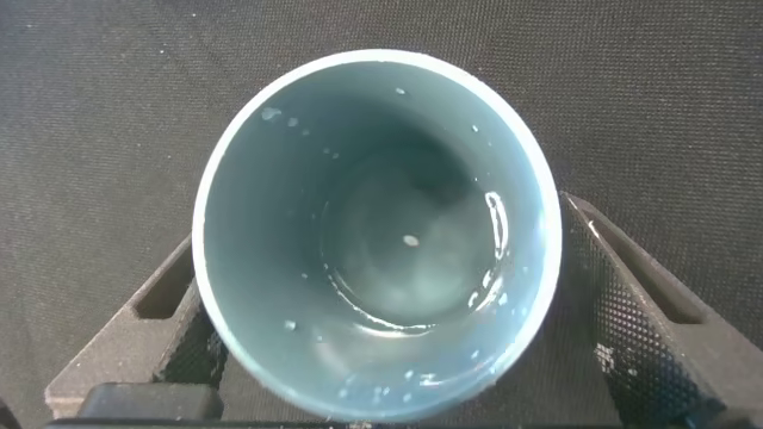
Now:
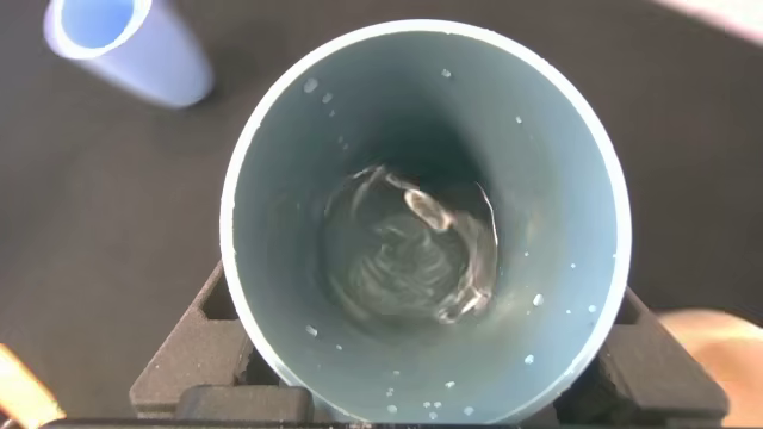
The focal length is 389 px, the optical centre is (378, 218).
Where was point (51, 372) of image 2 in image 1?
out of view
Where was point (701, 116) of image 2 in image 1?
out of view
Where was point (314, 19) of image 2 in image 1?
out of view
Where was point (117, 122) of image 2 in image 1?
out of view
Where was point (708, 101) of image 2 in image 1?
out of view
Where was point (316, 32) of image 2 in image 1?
out of view
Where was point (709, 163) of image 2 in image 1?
out of view
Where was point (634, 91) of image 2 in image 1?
out of view
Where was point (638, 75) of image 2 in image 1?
out of view
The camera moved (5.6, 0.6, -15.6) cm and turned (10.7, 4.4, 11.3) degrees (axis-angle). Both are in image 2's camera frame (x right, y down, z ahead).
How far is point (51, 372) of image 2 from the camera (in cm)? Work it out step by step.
Match in image 1: out of view, so can't triangulate
Depth by eye ≈ 33.8 cm
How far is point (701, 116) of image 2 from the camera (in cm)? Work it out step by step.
Match in image 1: out of view, so can't triangulate
Depth by eye ≈ 30.2 cm
